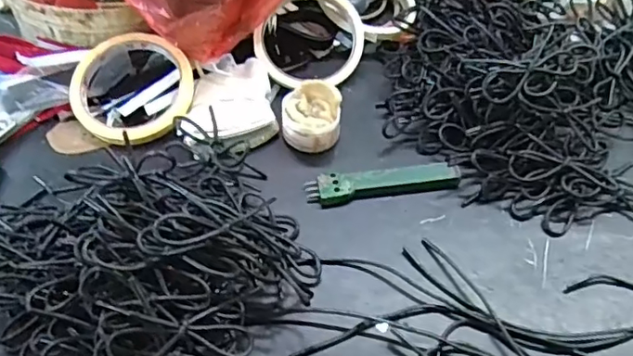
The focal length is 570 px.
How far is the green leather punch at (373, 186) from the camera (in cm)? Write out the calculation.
Edges: (305, 193), (459, 170)
True size ≈ 11.1 cm
Size in pixels = √((459 − 305)² + (193 − 170)²) = 156 px
Depth = focal length × true size ÷ size in pixels = 570 × 11.1 ÷ 156 = 40.6 cm
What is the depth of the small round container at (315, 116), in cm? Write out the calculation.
Edges: (312, 79), (312, 153)
True size ≈ 5.6 cm
Size in pixels = 153 − 79 = 74 px
Depth = focal length × true size ÷ size in pixels = 570 × 5.6 ÷ 74 = 43.1 cm
